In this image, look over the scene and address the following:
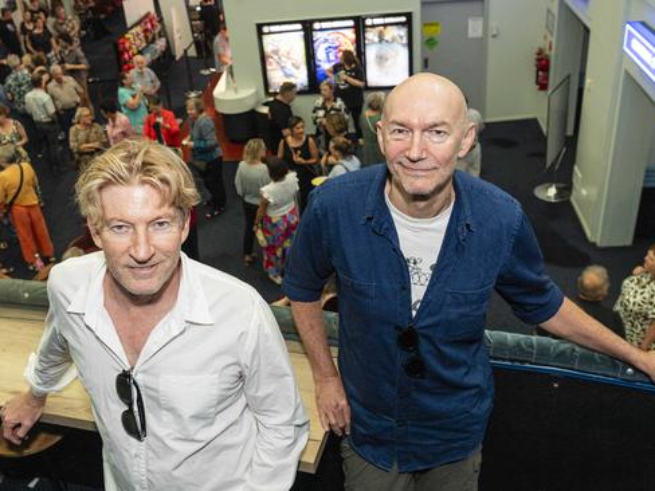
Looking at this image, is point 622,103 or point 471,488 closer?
point 471,488

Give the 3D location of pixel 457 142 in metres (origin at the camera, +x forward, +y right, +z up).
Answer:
(1.87, 0.33, 0.26)

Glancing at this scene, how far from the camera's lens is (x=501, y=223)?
1.96 m

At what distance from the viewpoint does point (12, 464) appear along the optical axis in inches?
148

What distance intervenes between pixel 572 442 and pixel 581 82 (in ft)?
30.1

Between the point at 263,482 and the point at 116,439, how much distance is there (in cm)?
44

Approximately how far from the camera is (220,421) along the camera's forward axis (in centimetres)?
192

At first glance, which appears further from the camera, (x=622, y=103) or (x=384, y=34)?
(x=384, y=34)

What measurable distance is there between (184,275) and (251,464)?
0.58 m

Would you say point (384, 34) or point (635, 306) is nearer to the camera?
point (635, 306)

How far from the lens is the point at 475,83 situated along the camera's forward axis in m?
11.1

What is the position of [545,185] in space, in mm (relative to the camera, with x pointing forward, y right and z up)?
(9175, 2734, 751)

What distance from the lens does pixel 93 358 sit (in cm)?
192

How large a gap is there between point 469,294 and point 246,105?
8.53 metres

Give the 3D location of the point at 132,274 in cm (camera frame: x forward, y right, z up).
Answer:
(172, -48, -7)

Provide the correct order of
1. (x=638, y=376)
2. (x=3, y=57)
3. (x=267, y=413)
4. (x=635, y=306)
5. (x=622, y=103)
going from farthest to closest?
(x=3, y=57), (x=622, y=103), (x=635, y=306), (x=638, y=376), (x=267, y=413)

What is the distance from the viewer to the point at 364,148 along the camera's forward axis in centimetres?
852

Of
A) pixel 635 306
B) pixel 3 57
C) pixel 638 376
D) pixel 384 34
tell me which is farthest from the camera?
pixel 3 57

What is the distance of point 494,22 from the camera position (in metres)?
10.5

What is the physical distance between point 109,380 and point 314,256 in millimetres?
667

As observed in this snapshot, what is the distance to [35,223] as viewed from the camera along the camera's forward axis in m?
7.52

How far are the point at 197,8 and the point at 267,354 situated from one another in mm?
15112

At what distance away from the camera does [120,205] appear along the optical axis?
167 centimetres
